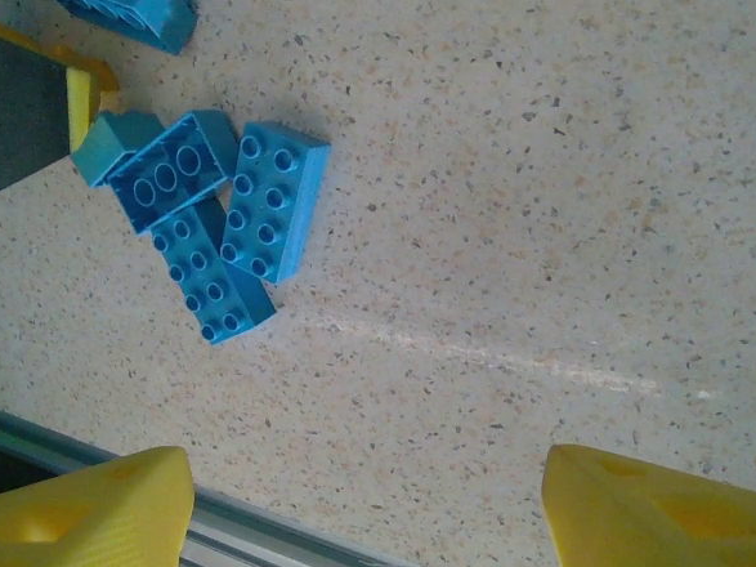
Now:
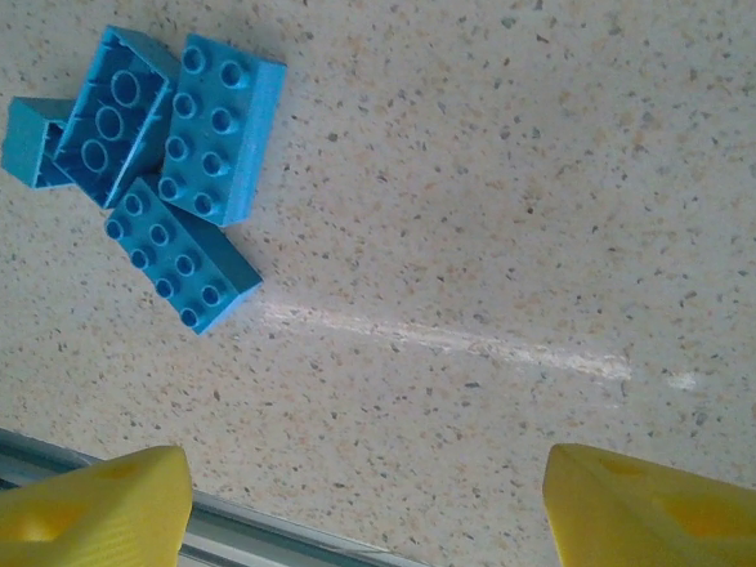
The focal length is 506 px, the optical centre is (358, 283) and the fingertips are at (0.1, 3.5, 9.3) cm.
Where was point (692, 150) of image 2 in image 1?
[696, 232]
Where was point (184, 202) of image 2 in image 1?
[242, 264]
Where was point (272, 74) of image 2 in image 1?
[318, 155]
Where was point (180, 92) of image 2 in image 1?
[239, 173]
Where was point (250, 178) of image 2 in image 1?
[299, 242]
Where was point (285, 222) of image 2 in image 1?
[329, 278]
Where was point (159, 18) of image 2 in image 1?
[219, 100]
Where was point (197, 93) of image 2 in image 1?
[253, 173]
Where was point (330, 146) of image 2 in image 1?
[369, 215]
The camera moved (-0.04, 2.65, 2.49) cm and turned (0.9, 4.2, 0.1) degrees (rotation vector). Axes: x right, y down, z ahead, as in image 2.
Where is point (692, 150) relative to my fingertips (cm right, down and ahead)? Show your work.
In image 1: (696, 232)
Lens distortion: small
Corrected for the turn = (696, 232) rotated by (-0.9, -4.2, -0.1) degrees = (644, 242)
Disparity in y = 242 - 150 = 92 px
Pixels from centre = 242 - 283 = -41 px
Depth = (focal length * move down - pixels from centre * move ahead) / disparity = (506 * 2.65 - (-41) * 2.49) / 92 = (1340.9 - (-102.09)) / 92 = 1442.99 / 92 = 15.7 cm
Right of the camera: about 10.5 cm
Down from the camera: about -4.2 cm
Offset = (right, down, depth) - fingertips = (10.5, -4.2, 15.7) - (0.1, 3.5, 9.3) = (10.4, -7.7, 6.4) cm
Between the fingers? no
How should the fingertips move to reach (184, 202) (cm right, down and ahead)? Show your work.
In image 1: (242, 264)
Lens distortion: small
Corrected for the turn = (242, 264) rotated by (-0.9, -4.2, -0.1) degrees = (202, 272)
Disparity in y = 272 - 202 = 70 px
Pixels from centre = 272 - 283 = -11 px
Depth = (focal length * move down - pixels from centre * move ahead) / disparity = (506 * 2.65 - (-11) * 2.49) / 70 = (1340.9 - (-27.39)) / 70 = 1368.29 / 70 = 19.5 cm
Right of the camera = (x - centre x) * depth / focal length = (184 - 358) * 19.5 / 506 = -6.7 cm
Down from the camera = (y - centre y) * depth / focal length = (202 - 283) * 19.5 / 506 = -3.1 cm
Offset = (right, down, depth) - fingertips = (-6.7, -3.1, 19.5) - (0.1, 3.5, 9.3) = (-6.8, -6.6, 10.2) cm
Between the fingers? no
